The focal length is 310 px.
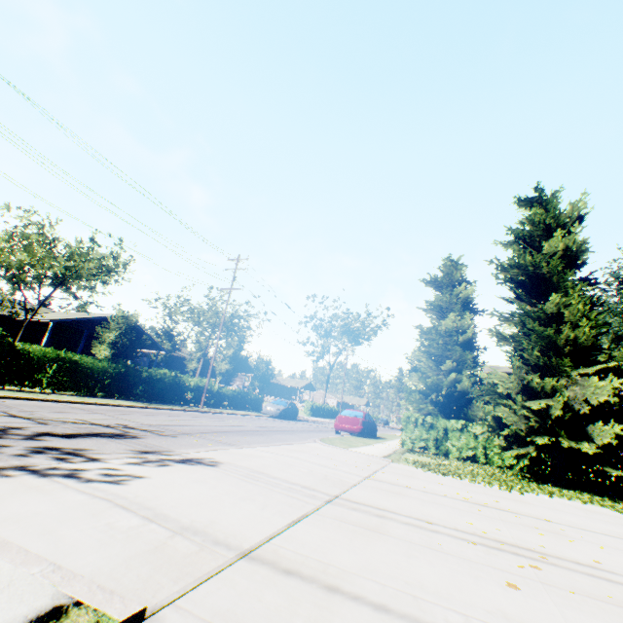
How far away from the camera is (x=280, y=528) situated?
3.43 metres

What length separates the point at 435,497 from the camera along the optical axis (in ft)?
20.3

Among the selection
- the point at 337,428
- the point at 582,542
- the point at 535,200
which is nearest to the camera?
the point at 582,542

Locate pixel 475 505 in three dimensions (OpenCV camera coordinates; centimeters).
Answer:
(320, 379, 608)

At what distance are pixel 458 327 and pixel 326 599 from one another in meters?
18.4

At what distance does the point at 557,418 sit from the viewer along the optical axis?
1029cm

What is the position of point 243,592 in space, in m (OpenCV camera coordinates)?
(-0.48, 2.00, 2.22)

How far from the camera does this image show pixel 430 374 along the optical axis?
19156mm

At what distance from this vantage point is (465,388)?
17328 mm

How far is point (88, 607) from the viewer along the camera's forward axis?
1724 mm

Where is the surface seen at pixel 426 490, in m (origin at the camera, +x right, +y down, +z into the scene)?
(2.52, 3.91, 6.82)

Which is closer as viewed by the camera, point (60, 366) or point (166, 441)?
point (166, 441)

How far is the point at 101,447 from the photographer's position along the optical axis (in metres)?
5.77

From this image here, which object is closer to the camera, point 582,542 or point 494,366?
point 582,542

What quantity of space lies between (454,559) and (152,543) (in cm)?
308

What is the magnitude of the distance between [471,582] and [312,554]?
59.2 inches

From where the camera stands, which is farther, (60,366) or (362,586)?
(60,366)

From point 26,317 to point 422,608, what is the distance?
24.0 meters

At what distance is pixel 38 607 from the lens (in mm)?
1661

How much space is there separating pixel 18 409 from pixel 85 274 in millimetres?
12762

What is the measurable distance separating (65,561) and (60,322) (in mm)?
27873

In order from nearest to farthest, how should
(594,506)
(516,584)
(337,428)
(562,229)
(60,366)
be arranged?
1. (516,584)
2. (594,506)
3. (562,229)
4. (60,366)
5. (337,428)

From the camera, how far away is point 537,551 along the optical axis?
4.05m
